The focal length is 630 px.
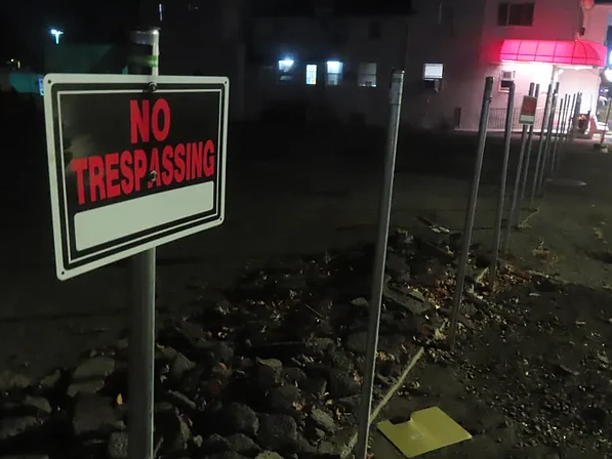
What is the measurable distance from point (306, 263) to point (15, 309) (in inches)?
120

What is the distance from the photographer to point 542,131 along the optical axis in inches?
350

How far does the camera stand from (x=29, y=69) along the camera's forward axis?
4692 centimetres

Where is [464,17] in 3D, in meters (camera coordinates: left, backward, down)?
(-7.05, -27.76, -9.39)

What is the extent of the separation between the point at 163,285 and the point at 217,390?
9.31 feet

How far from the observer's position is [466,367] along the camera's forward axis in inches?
193

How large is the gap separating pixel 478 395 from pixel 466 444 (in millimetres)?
647

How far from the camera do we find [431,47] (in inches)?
1128

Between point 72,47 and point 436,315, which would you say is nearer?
point 436,315

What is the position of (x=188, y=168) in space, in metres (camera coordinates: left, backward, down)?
(0.36, -1.95, -0.19)

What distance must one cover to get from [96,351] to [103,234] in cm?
359

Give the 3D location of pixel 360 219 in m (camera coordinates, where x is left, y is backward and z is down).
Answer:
(-0.86, -9.90, -0.15)

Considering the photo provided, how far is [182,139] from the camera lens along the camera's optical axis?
189 cm

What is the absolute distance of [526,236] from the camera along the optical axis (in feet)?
29.3

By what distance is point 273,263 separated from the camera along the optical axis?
24.3 ft

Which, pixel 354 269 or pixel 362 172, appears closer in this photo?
pixel 354 269

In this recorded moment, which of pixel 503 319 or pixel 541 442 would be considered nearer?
pixel 541 442

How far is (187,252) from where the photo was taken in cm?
785

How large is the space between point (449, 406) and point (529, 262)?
3.88 metres

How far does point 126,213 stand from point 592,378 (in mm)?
4239

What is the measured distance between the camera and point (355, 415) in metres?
4.08

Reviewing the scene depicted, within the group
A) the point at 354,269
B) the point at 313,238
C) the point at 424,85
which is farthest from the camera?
the point at 424,85

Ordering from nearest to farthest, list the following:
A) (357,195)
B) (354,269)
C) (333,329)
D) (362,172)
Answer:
(333,329)
(354,269)
(357,195)
(362,172)
